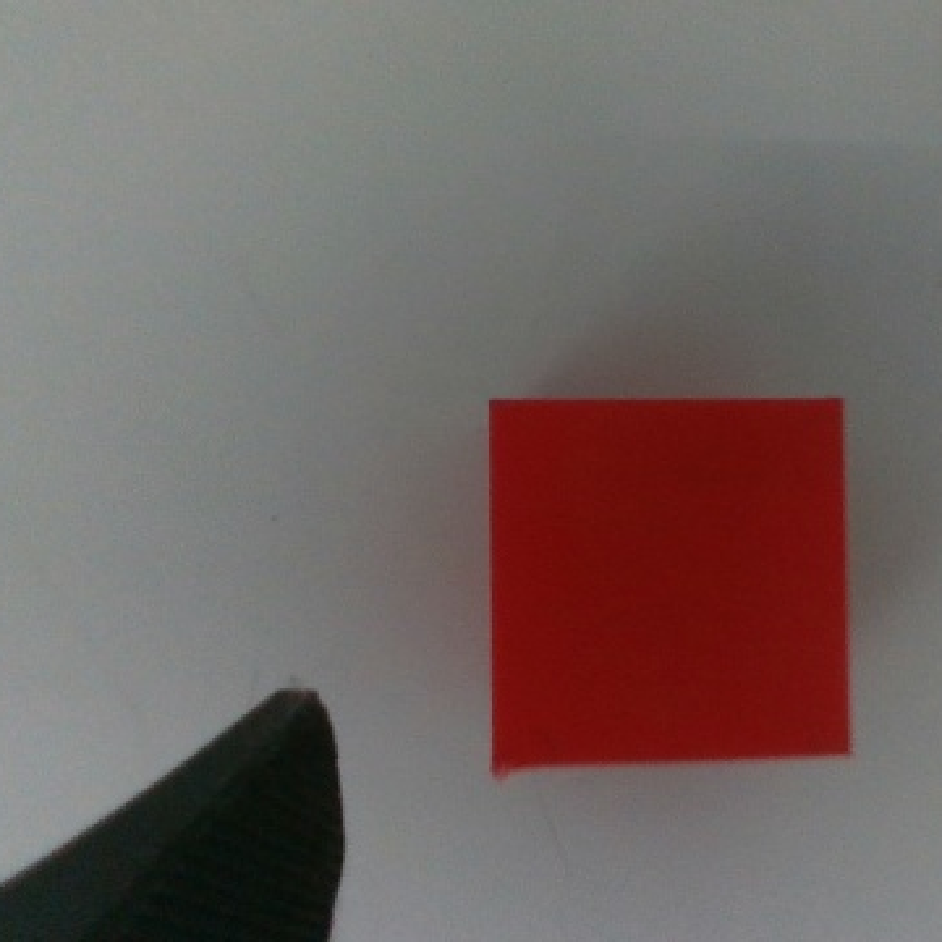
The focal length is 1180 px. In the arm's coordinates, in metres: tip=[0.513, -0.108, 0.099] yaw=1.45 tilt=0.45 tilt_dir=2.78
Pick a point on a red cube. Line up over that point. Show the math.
Red cube: pixel (668, 582)
Spot straight below the gripper: (650, 750)
Offset right in the image ≈ 0.002 m
Offset up in the image ≈ 0.021 m
Image right, in the arm's axes = (cos(yaw), sin(yaw)) = (cos(1.45), sin(1.45)) = (0.121, 0.993)
Image up, in the arm's axes = (-sin(yaw), cos(yaw)) = (-0.993, 0.121)
Move = offset right × image right + offset up × image up = 0.002 × (0.121, 0.993) + 0.021 × (-0.993, 0.121) = (-0.021, 0.005) m
New position = tip + move = (0.513, -0.108) + (-0.021, 0.005) = (0.492, -0.103) m
Distance to move = √((-0.021)² + 0.005²) = 0.022 m
Lined up before moving (within 0.02 m)? 0.022 ≥ 0.02, so no
